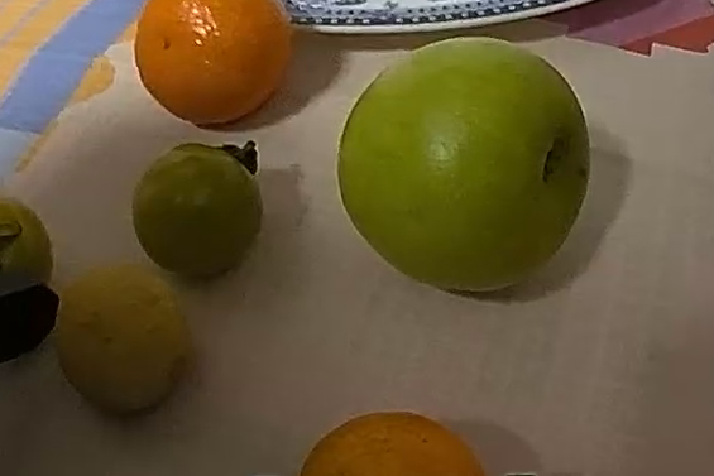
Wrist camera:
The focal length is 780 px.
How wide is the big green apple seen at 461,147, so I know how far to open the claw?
5 centimeters
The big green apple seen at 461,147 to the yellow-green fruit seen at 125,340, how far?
7 centimeters
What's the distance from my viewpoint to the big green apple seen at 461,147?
13 centimeters
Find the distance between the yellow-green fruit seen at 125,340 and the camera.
14 centimeters
